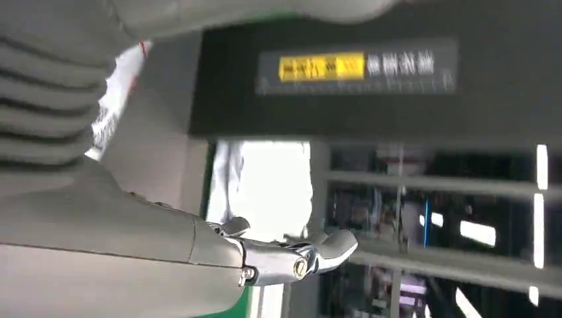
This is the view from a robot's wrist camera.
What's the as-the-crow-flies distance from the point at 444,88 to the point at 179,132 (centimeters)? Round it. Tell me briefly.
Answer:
Roughly 28 cm.
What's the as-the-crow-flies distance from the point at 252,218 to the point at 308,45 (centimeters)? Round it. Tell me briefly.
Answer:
Roughly 27 cm.
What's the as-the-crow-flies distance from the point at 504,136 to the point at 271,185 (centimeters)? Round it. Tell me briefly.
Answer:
Roughly 32 cm.
